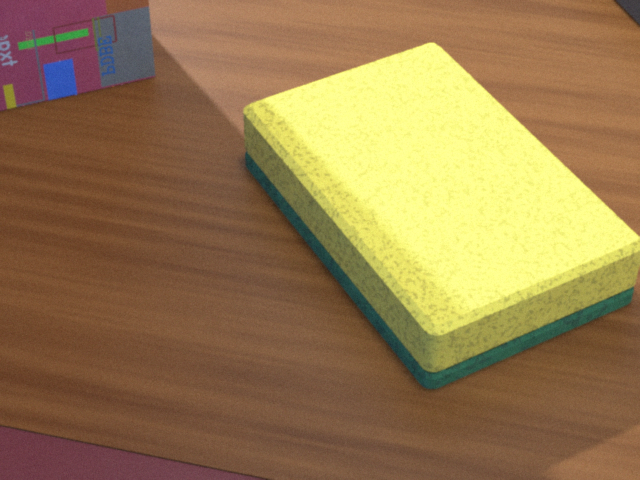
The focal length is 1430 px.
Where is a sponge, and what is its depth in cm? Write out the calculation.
Position in the image: (439, 212)
Edges: (339, 283), (528, 132)
Size in pixels = √((528 - 339)² + (283 - 132)²) = 242 px
Real size ≈ 7.3 cm
Distance from the camera = focal length · real size / size in pixels = 1430 · 7.3 / 242 = 43.1 cm
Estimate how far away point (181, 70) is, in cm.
48.6
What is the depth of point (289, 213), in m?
0.428
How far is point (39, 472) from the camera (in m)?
0.364
